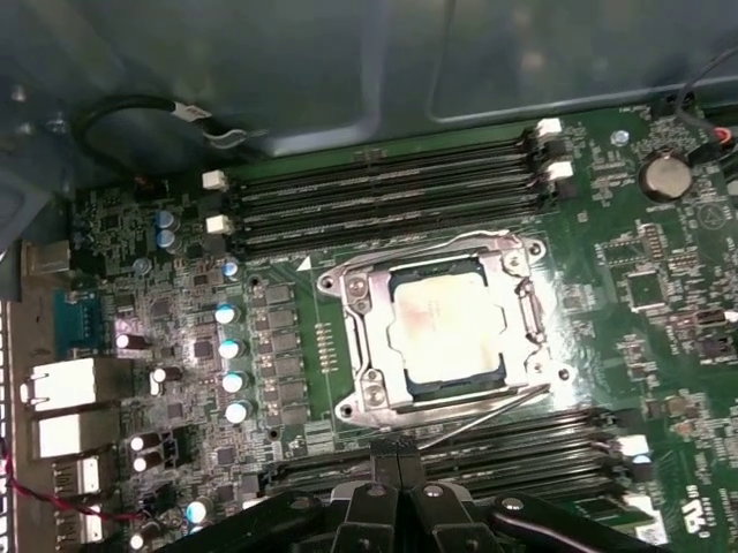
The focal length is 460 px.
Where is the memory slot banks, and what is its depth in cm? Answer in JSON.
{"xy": [381, 196], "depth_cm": 21.0}
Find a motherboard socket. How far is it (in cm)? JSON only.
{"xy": [359, 339], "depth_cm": 19.6}
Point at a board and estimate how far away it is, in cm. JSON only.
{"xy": [646, 278], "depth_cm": 20.3}
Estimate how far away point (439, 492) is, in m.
0.111
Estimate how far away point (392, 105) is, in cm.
19.2
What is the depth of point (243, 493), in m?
0.173
